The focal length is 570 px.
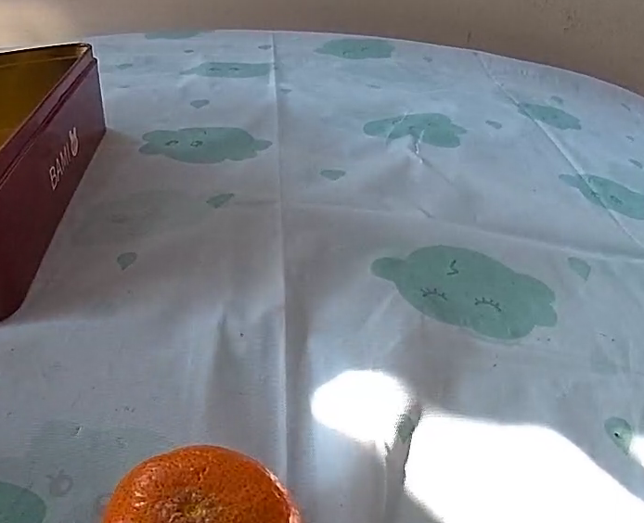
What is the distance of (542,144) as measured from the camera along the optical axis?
34.9 cm

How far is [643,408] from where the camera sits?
0.174m

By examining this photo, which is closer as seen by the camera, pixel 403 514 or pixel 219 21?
pixel 403 514

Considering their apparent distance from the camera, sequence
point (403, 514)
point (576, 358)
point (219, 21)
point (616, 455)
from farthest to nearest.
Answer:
point (219, 21) > point (576, 358) > point (616, 455) > point (403, 514)

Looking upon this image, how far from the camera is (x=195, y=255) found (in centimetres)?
20.3

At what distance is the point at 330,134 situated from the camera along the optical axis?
0.303 metres

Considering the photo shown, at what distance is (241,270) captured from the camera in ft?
0.652

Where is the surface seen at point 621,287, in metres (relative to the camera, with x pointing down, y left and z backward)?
(0.003, -0.134, -0.231)

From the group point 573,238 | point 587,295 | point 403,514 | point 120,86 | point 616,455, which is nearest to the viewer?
point 403,514

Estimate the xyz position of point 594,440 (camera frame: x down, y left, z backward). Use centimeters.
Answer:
(4.9, -8.7, -15.9)

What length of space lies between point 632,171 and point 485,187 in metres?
0.158

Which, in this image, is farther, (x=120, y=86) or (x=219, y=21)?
(x=219, y=21)

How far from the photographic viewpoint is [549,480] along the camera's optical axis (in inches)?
5.70

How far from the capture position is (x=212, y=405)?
150 millimetres

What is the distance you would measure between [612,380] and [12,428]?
196 millimetres

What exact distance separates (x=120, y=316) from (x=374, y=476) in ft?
0.311

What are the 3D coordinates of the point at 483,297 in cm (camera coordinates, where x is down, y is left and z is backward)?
(1.1, -6.0, -20.6)

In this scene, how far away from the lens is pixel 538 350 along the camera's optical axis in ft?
0.617

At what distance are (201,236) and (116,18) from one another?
48.3 cm

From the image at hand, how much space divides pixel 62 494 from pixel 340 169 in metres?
0.193

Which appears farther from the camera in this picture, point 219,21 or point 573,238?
point 219,21

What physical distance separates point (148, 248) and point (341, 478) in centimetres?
11.4

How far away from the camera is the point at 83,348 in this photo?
6.41 inches
